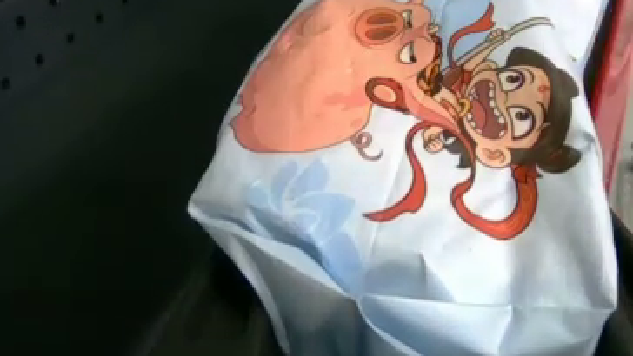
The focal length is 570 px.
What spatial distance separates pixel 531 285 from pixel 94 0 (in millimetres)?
327

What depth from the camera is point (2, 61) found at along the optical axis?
29.9cm

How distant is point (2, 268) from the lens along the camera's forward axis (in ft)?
0.838

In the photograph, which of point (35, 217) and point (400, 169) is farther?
point (35, 217)

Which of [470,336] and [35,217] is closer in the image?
[470,336]

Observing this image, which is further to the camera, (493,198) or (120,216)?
(120,216)

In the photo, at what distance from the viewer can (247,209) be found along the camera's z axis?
8.7cm

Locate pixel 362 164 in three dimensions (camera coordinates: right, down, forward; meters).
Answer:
(0.007, -0.002, 0.089)

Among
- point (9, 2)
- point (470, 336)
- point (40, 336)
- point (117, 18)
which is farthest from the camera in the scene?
point (117, 18)

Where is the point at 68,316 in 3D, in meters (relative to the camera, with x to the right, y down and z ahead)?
(-0.100, 0.057, 0.240)

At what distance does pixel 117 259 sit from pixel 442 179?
0.205 metres

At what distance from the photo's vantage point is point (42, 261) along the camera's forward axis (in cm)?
25.8

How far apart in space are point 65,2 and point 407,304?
30.8 centimetres

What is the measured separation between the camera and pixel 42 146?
0.998 ft

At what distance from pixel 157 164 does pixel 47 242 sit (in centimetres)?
6.2

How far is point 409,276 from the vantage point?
0.265 feet

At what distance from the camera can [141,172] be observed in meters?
0.294

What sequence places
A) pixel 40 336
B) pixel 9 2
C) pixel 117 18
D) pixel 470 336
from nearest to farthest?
pixel 470 336 → pixel 40 336 → pixel 9 2 → pixel 117 18

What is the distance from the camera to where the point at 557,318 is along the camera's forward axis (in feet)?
0.256

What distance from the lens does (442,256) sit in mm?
82

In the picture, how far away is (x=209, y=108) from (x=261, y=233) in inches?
9.88

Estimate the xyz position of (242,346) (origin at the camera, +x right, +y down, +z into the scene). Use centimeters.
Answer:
(-1.0, 2.4, 8.2)
